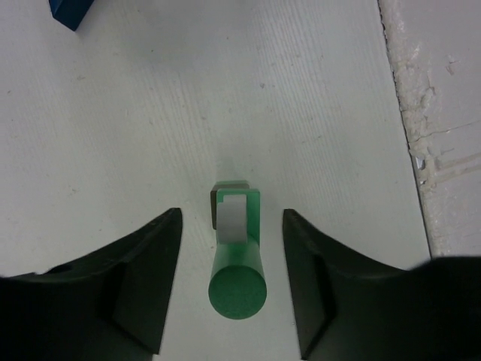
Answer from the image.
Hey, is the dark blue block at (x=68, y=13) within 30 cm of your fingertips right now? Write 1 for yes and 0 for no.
1
